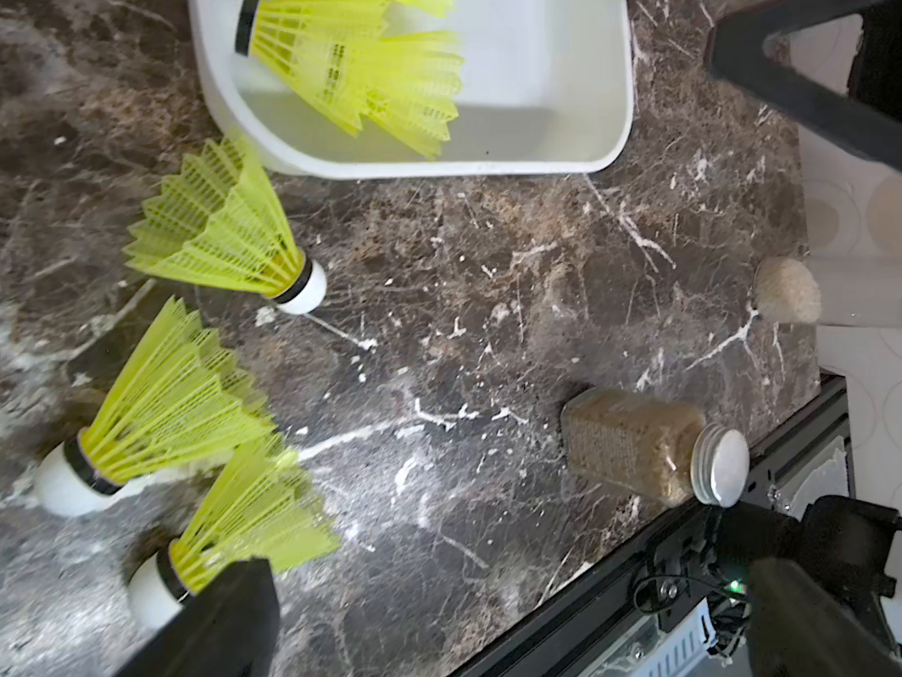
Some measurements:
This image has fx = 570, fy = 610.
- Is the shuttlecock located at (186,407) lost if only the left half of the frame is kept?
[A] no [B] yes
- [A] no
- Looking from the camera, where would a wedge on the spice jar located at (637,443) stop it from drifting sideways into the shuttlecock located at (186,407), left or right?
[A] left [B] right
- [A] left
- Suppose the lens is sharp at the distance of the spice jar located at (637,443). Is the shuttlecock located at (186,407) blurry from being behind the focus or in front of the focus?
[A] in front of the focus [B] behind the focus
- [A] in front of the focus
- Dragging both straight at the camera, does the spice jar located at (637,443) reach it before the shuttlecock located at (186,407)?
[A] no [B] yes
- [A] no
